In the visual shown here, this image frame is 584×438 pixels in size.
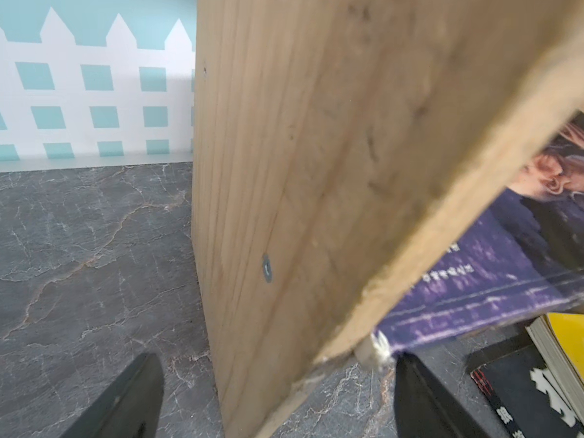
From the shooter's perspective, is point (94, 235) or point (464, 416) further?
point (94, 235)

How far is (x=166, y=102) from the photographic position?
40.2cm

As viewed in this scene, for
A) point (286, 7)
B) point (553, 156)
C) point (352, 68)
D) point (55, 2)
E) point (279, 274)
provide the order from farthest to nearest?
point (55, 2), point (553, 156), point (279, 274), point (286, 7), point (352, 68)

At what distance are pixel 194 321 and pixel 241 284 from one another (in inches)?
6.80

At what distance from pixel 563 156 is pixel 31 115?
490 mm

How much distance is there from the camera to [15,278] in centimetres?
29.4

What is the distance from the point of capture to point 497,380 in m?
0.34

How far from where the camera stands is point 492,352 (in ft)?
1.24

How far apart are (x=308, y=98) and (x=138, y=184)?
366 millimetres

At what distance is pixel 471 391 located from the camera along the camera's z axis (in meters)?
0.35

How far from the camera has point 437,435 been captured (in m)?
0.07

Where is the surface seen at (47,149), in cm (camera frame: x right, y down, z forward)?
(-31.4, -8.3, 39.6)

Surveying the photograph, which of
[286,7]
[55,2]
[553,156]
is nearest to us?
[286,7]

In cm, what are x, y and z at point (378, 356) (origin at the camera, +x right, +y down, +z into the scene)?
(2.3, 3.4, 9.2)

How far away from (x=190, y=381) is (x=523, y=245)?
26.0 cm

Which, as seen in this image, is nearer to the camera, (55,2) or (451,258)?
(451,258)

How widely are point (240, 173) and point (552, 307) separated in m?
0.12

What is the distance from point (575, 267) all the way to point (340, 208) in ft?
0.37

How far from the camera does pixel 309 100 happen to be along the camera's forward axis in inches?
3.01

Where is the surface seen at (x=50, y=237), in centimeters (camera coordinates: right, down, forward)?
(-24.7, 1.7, 32.3)

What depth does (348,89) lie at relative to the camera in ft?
0.20

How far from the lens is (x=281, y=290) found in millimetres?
111
